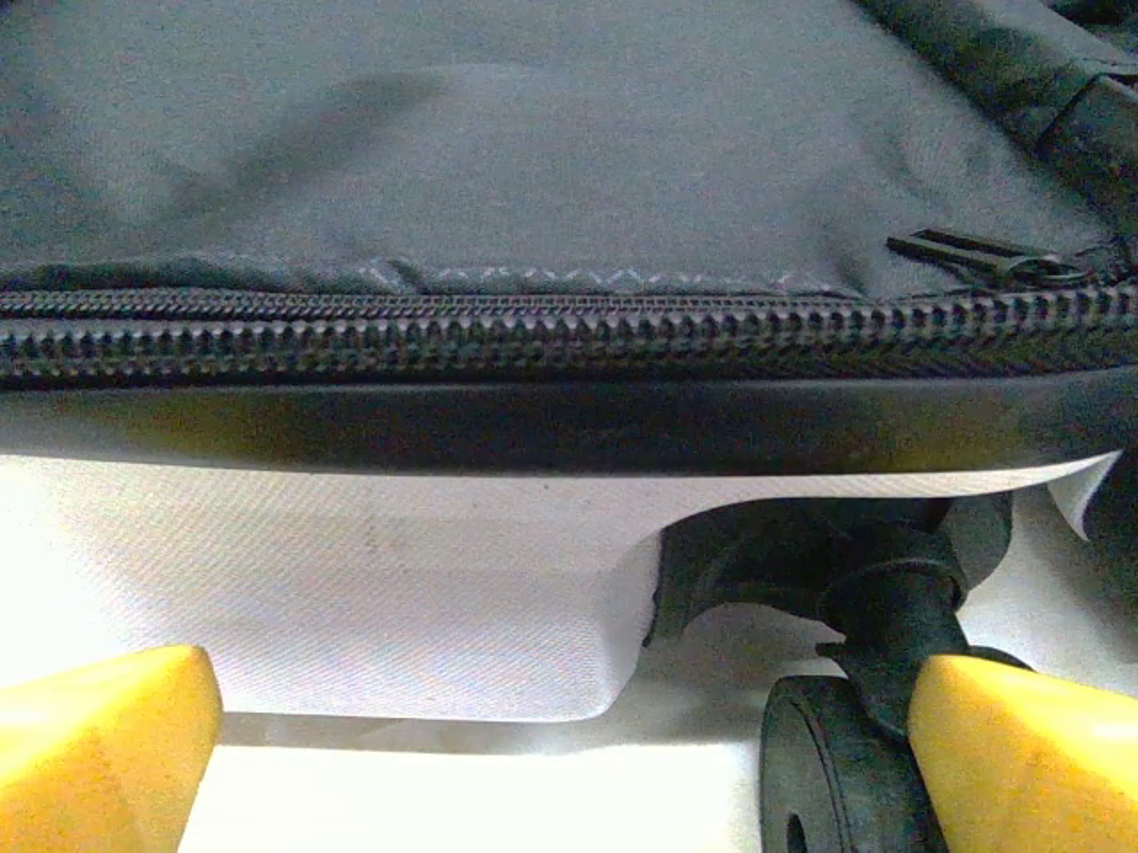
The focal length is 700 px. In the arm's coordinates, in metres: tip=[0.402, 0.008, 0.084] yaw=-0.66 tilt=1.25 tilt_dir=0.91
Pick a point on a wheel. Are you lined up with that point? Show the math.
Wheel: pixel (840, 786)
Where the gripper would land if it went straight down: (564, 843)
Offset right in the image ≈ 0.041 m
Offset up in the image ≈ -0.007 m (measured parallel to the ground, though from here the point appears above the landing spot)
Image right, in the arm's axes = (cos(yaw), sin(yaw)) = (cos(-0.66), sin(-0.66)) = (0.790, -0.613)
Image up, in the arm's axes = (-sin(yaw), cos(yaw)) = (0.613, 0.790)
Move = offset right · image right + offset up · image up = 0.041 · (0.790, -0.613) + (-0.007) · (0.613, 0.790) = (0.028, -0.031) m
Target = tip + move = (0.402, 0.008) + (0.028, -0.031) = (0.430, -0.023) m
Length of the move = √(0.028² + (-0.031)²) = 0.042 m
Lined up (within 0.02 m)? 0.042 ≥ 0.02, so no
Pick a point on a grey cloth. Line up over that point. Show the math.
Grey cloth: pixel (278, 143)
Where the gripper would land if it went straight down: (564, 843)
Offset right in the image ≈ -0.072 m
Offset up in the image ≈ 0.134 m
Image right, in the arm's axes = (cos(yaw), sin(yaw)) = (cos(-0.66), sin(-0.66)) = (0.790, -0.613)
Image up, in the arm's axes = (-sin(yaw), cos(yaw)) = (0.613, 0.790)
Move = offset right · image right + offset up · image up = -0.072 · (0.790, -0.613) + 0.134 · (0.613, 0.790) = (0.025, 0.150) m
Target = tip + move = (0.402, 0.008) + (0.025, 0.150) = (0.427, 0.158) m
Length of the move = √(0.025² + 0.150²) = 0.152 m
Lined up before the move (within 0.02 m)? 0.152 ≥ 0.02, so no
